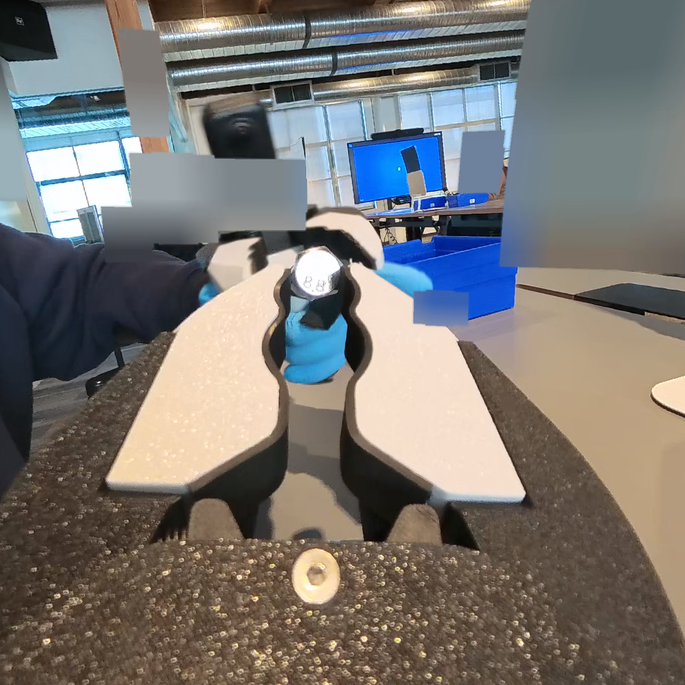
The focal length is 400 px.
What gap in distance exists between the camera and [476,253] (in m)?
0.547

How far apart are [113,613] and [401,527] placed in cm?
3.8

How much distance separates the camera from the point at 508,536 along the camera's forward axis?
65 millimetres

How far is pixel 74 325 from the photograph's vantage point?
0.384 meters

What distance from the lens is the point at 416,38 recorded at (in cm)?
460.3

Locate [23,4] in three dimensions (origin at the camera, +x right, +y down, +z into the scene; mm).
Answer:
(-2561, -2704, 2696)

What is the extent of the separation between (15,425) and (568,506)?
414mm

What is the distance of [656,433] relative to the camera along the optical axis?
31.1cm

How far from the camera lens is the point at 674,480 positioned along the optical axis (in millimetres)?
269

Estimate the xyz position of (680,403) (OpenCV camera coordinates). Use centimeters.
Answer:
(25.2, 4.1, 33.3)

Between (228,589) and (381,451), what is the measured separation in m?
0.032

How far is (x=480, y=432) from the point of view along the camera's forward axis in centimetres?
7.9

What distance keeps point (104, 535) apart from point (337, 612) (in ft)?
0.111

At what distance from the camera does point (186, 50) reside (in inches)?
139.71

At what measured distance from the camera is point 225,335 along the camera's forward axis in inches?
3.68

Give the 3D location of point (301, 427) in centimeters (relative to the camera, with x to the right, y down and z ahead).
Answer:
(-4.0, 7.4, 37.9)
